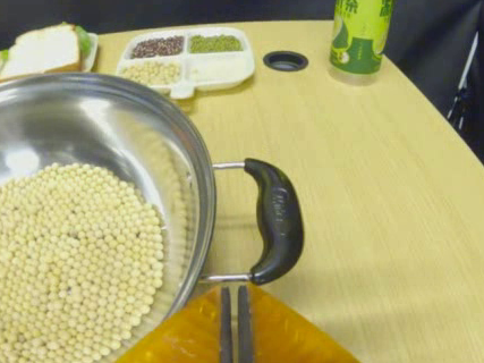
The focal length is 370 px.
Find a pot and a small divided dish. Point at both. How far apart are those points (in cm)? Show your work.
Pot: at (36, 121), depth ~ 27.4 cm
Small divided dish: at (177, 70), depth ~ 40.4 cm
Offset across the image ~ 12.7 cm
Depth offset = 40.4 - 27.4 = 13.0 cm
Distance = sqrt(offset across the image**2 + depth offset**2) = sqrt(12.7**2 + 13.0**2) = 18.2 cm
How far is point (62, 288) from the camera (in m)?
0.202
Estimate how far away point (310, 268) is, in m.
0.219
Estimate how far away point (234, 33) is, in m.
0.479
